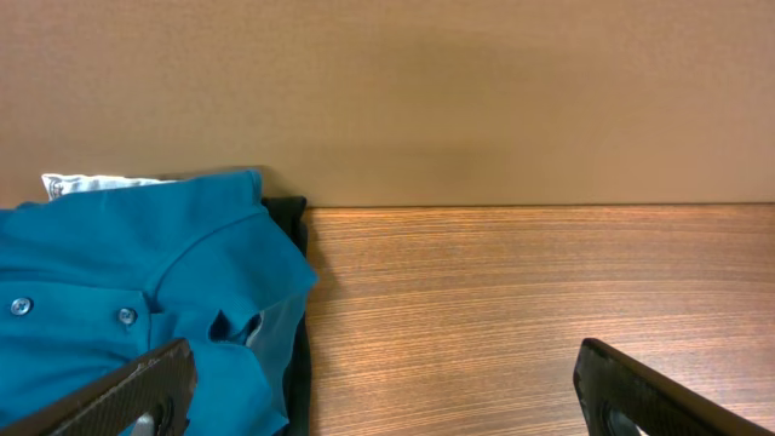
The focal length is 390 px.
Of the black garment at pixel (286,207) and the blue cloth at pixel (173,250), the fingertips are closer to the blue cloth.
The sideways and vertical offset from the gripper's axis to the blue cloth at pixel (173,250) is 15.2 cm left and 7.0 cm down.
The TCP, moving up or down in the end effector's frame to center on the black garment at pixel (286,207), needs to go 9.7 cm down.
